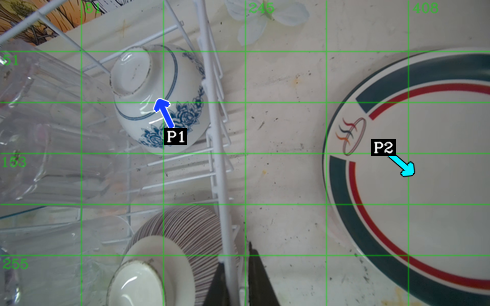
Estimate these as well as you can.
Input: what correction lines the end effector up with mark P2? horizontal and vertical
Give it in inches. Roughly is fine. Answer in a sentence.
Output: You'd go 6 inches right and 1 inch up.
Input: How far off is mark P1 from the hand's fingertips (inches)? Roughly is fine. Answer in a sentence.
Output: Distance is 5 inches.
